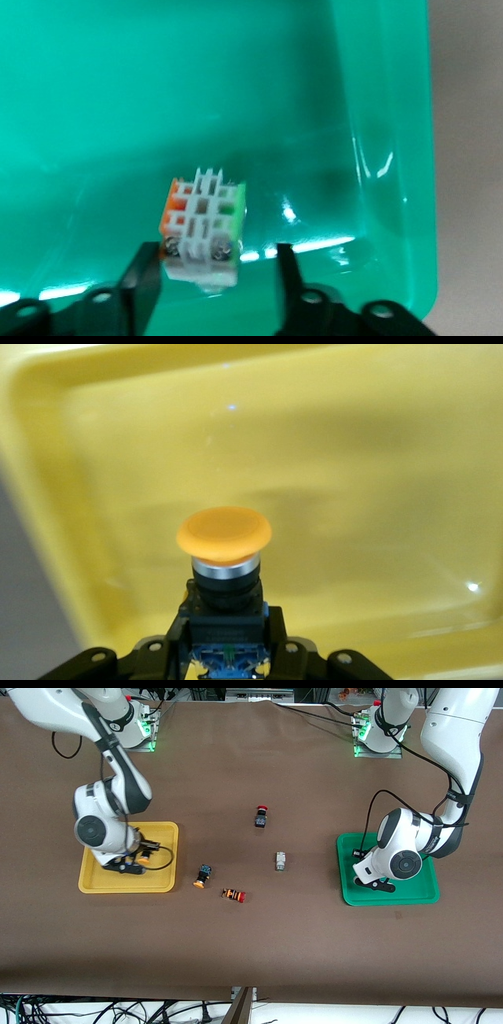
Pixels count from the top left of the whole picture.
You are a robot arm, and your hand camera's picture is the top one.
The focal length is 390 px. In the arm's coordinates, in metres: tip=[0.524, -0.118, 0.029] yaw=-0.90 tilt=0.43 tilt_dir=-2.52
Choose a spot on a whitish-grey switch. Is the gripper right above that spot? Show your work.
Whitish-grey switch: at (205, 218)
Going straight down, the gripper lands at: (217, 264)
Error right in the image: about -0.003 m
Error up in the image: about 0.023 m
Image right, in the arm's axes = (cos(yaw), sin(yaw)) = (cos(-0.90), sin(-0.90)) = (0.622, -0.783)
Image up, in the arm's axes = (-sin(yaw), cos(yaw)) = (0.783, 0.622)
Move = error right * image right + error up * image up = -0.003 * (0.622, -0.783) + 0.023 * (0.783, 0.622) = (0.016, 0.017) m
New position = tip + move = (0.524, -0.118) + (0.016, 0.017) = (0.540, -0.101) m
Length of the move = sqrt(0.016^2 + 0.017^2) = 0.023 m
Lined up (within 0.02 m)? 0.023 >= 0.02, so no
